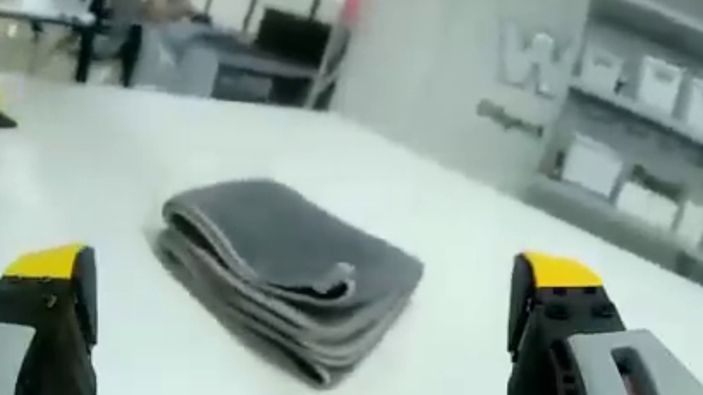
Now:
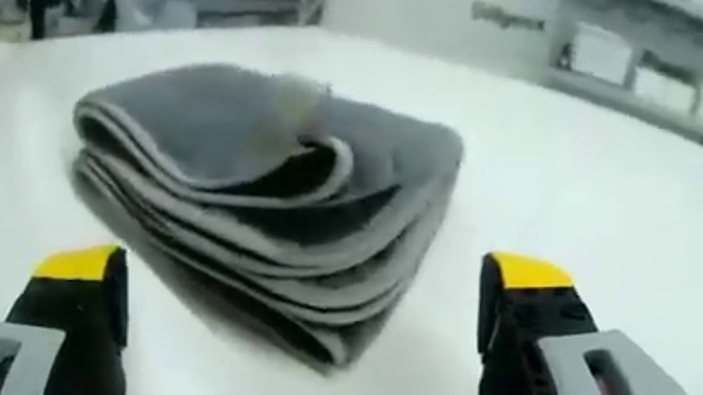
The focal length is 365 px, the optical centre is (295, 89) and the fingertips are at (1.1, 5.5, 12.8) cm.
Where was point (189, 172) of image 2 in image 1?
[258, 271]
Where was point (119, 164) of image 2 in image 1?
[203, 252]
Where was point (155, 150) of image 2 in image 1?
[233, 251]
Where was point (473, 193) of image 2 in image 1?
[427, 295]
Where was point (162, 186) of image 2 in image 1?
[236, 275]
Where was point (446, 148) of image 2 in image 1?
[413, 270]
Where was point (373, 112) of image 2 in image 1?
[372, 243]
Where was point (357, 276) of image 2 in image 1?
[343, 339]
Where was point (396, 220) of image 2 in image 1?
[371, 313]
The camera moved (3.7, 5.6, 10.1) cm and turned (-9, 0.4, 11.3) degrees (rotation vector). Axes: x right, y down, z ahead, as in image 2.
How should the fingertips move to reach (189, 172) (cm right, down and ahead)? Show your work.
Match in image 1: (258, 271)
Lens distortion: noticeable, but triangulation still works here
Corrected for the turn = (258, 271) rotated by (9, -0.4, -11.3) degrees = (287, 208)
Parallax in x = 287 - 189 = 98 px
Pixels from centre = 287 - 295 = -8 px
Depth = (focal length × move right - pixels from centre × move ahead) / parallax = (365 × 3.7 - (-8) × 10.1) / 98 = (1350.5 - (-80.8)) / 98 = 1431.3 / 98 = 14.6 cm
Right of the camera ≈ -4.4 cm
Down from the camera ≈ 3.5 cm
From the fingertips = (right, down, depth) - fingertips = (-4.4, 3.5, 14.6) - (1.1, 5.5, 12.8) = (-5.5, -2.0, 1.8) cm
Between the fingers? no
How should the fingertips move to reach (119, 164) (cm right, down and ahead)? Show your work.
Match in image 1: (203, 252)
Lens distortion: too large to triangulate
Estimated depth ≈ 15.8 cm
Right of the camera ≈ -8.5 cm
Down from the camera ≈ 3.6 cm
From the fingertips = (right, down, depth) - fingertips = (-8.5, 3.6, 15.8) - (1.1, 5.5, 12.8) = (-9.6, -1.9, 3.0) cm
Between the fingers? no
